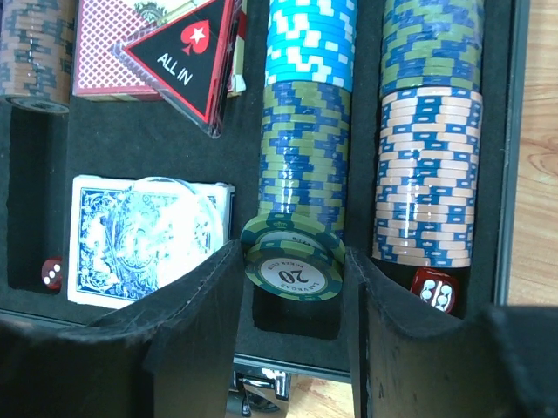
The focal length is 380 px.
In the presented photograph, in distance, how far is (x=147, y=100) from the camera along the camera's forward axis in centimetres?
19.3

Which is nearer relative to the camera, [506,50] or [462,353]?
[462,353]

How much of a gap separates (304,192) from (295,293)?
0.134 ft

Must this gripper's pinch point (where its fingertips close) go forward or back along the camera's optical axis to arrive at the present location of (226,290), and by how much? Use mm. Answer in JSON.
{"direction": "back", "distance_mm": 30}

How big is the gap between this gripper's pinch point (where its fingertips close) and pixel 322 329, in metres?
0.046

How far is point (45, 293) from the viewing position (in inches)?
8.69

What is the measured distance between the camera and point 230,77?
170 millimetres

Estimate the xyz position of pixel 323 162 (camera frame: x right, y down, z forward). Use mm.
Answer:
(18, -19, 151)

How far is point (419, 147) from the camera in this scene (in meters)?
0.135

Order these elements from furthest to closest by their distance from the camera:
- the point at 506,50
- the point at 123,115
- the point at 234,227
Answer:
1. the point at 123,115
2. the point at 234,227
3. the point at 506,50

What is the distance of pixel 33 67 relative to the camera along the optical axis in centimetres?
20.1

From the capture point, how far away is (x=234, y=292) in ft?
0.430

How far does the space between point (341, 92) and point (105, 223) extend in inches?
5.20

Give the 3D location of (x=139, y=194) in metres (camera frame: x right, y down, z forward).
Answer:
(-0.067, -0.007, 0.186)

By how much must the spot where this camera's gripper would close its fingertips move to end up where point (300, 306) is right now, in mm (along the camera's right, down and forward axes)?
(5, 30, 34)

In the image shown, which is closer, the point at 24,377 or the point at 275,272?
the point at 24,377

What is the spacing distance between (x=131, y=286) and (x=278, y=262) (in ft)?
0.299

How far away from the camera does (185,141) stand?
0.612 ft

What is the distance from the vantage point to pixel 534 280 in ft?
0.595

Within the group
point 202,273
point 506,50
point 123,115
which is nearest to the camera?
point 202,273

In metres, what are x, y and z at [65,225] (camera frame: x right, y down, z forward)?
(-0.117, 0.009, 0.215)

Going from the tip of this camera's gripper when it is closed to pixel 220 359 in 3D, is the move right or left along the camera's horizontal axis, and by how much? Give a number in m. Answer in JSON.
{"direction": "left", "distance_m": 0.023}

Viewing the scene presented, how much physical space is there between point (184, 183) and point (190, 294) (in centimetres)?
9.5

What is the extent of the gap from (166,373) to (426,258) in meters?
0.099

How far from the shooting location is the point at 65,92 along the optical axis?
0.688ft

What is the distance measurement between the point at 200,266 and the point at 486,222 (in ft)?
0.363

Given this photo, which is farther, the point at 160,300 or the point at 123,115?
the point at 123,115
